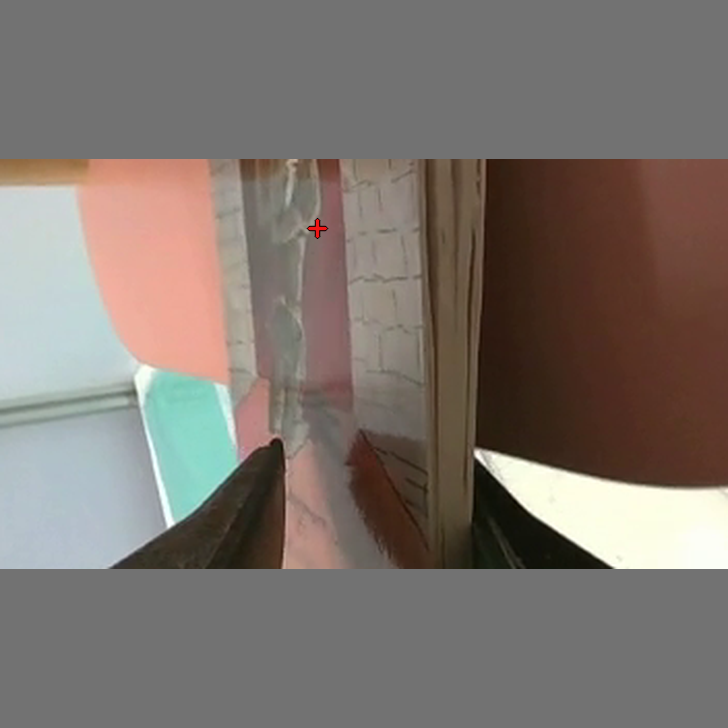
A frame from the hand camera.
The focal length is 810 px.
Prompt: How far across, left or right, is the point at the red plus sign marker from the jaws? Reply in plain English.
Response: Maybe 7 millimetres to the left.

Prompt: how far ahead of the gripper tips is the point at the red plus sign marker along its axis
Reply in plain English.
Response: About 27 millimetres.

